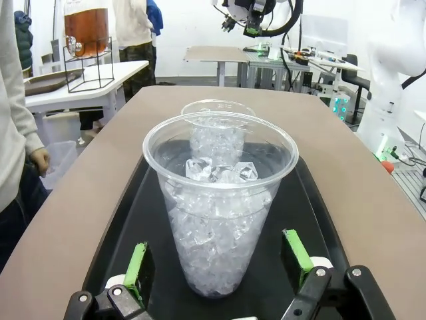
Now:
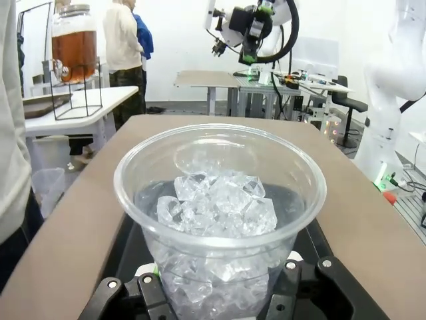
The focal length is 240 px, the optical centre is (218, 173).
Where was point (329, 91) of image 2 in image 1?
[338, 68]
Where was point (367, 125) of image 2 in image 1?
[369, 99]
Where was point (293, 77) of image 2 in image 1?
[302, 53]
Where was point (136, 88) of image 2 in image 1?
[147, 62]
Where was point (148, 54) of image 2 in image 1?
[157, 30]
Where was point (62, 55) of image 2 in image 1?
[75, 32]
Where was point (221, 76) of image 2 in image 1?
[231, 51]
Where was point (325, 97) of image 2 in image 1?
[334, 74]
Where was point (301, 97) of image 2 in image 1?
[311, 73]
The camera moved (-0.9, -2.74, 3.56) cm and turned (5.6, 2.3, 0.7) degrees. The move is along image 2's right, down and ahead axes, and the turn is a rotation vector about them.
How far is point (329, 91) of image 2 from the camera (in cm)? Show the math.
In image 1: (338, 68)
Lens distortion: too large to triangulate
Depth ≈ 216.1 cm
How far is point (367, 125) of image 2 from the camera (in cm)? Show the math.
In image 1: (369, 99)
Lens distortion: too large to triangulate
Depth ≈ 61.2 cm
